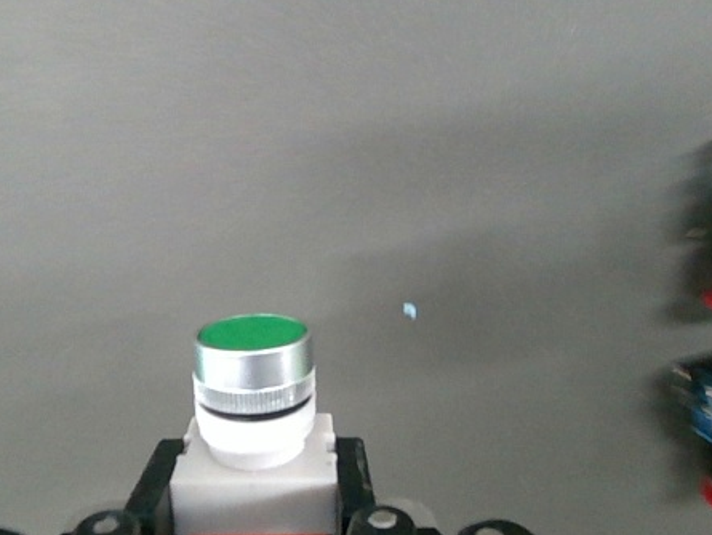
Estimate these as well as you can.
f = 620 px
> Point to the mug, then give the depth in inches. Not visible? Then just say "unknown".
unknown
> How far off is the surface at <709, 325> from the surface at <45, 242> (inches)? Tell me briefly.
Best guess: 12.0 in.
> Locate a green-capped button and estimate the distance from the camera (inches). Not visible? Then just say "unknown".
<250, 396>, 5.2 in
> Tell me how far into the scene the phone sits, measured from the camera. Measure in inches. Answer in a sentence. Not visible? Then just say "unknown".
unknown
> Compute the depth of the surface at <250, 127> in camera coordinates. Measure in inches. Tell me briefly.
About 10.0 in from the camera.
